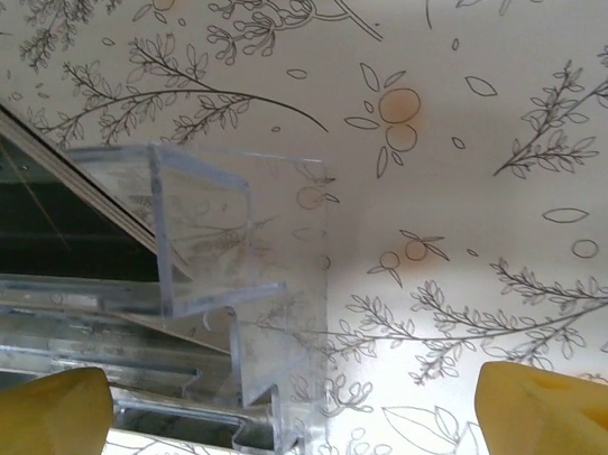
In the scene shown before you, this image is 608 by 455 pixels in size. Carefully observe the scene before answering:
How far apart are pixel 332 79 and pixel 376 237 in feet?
0.175

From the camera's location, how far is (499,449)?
8.8 cm

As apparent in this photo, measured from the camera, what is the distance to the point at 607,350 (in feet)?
0.429

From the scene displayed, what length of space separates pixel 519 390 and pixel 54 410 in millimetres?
81

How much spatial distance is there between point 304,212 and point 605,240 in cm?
8.7

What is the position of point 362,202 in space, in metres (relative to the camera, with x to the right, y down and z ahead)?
(0.019, -0.008, 0.144)

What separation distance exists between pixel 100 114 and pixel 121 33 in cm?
3.2

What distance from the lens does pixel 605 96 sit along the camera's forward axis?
0.405 ft

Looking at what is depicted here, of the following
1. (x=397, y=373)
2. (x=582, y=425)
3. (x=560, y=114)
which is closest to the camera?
(x=582, y=425)

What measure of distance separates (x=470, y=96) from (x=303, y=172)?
0.055m

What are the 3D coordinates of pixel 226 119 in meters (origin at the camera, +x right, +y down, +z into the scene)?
(-0.028, -0.038, 0.153)

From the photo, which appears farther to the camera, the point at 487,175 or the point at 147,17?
the point at 147,17

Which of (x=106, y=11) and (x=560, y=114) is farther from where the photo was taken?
(x=106, y=11)

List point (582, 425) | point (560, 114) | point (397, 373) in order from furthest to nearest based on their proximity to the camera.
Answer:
1. point (397, 373)
2. point (560, 114)
3. point (582, 425)

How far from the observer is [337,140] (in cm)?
14.4

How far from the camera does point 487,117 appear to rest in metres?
0.132

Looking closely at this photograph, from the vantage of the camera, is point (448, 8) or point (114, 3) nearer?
point (448, 8)

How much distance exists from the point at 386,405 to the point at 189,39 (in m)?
0.145

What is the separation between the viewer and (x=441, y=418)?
145 millimetres

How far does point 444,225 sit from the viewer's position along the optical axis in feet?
0.454

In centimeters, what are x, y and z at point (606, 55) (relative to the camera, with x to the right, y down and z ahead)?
(8.4, -4.8, 12.2)

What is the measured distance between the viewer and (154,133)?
161 mm

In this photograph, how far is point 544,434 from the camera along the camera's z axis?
0.073 m
